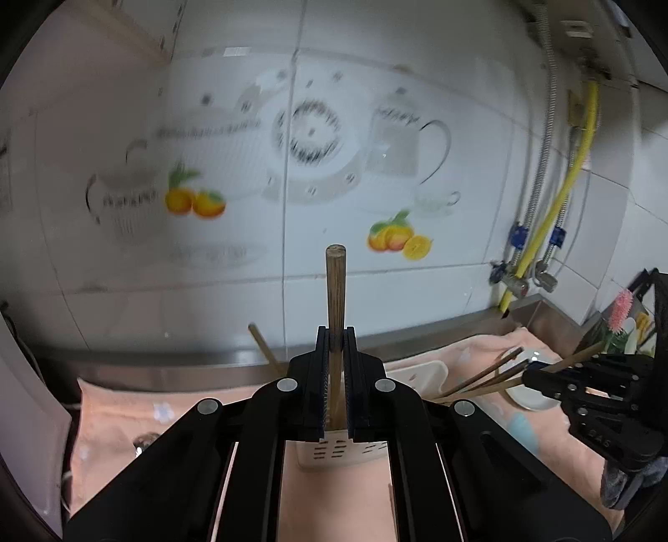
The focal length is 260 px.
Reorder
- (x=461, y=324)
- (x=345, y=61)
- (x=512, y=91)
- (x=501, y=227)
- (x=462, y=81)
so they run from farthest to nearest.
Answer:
(x=461, y=324) > (x=501, y=227) > (x=512, y=91) > (x=462, y=81) > (x=345, y=61)

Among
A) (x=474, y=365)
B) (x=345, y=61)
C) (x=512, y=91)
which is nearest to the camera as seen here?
(x=345, y=61)

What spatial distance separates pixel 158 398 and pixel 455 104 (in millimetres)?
581

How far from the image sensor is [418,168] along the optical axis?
0.28 metres

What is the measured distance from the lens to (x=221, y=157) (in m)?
0.21

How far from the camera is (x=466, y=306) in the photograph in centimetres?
43.7

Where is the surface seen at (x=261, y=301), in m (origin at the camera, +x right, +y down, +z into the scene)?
(-0.090, 0.039, 0.301)

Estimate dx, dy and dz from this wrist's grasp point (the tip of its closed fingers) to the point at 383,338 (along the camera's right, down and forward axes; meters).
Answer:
(0.072, 0.071, 0.251)

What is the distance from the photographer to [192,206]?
22.3 centimetres

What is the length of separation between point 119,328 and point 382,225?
377mm

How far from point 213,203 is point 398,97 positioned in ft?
0.74

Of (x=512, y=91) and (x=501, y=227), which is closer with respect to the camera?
(x=512, y=91)

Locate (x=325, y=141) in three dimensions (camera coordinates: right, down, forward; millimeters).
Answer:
(-11, -127, 234)

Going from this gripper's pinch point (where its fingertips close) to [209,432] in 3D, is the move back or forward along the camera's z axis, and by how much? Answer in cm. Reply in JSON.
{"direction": "back", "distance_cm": 8.1}

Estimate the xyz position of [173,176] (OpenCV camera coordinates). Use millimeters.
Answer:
(-158, -90, 202)

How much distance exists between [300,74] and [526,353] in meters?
0.67

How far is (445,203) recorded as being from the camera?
0.31 m

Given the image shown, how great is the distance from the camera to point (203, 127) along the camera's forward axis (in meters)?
0.19

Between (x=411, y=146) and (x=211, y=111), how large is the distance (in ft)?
0.71

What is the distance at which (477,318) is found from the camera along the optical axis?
1.452 feet

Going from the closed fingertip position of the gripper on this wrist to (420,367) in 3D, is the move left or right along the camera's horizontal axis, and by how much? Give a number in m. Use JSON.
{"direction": "right", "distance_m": 0.107}

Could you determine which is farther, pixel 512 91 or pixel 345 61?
pixel 512 91

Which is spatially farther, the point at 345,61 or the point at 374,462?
the point at 374,462

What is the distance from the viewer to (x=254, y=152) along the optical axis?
0.22 m

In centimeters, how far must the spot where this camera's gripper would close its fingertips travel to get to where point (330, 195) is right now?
17.4

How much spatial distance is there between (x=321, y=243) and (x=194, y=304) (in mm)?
170

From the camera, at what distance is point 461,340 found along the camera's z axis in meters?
0.44
